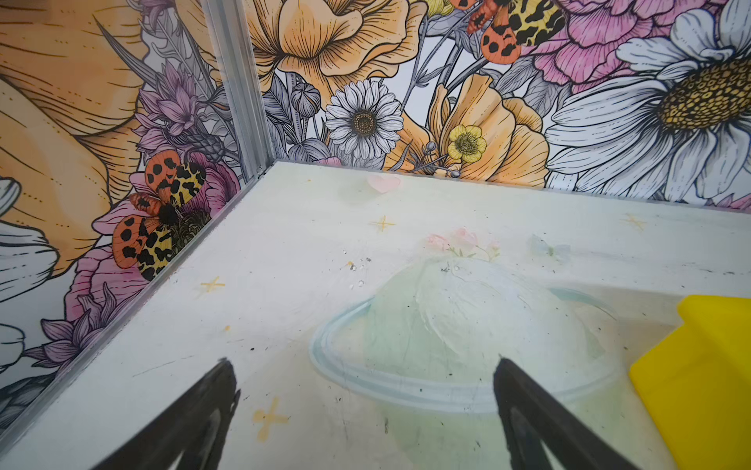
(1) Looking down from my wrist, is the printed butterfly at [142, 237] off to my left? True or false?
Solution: true
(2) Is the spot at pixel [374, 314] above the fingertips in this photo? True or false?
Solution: True.
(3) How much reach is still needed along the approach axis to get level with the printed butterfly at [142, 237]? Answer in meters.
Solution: Roughly 0.21 meters ahead of the tips.
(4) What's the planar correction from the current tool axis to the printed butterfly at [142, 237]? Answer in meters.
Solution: Go 0.26 meters to the left and 0.06 meters down.
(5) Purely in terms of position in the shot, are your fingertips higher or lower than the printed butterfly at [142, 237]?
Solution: In the shot, the fingertips appear lower than the printed butterfly at [142, 237].
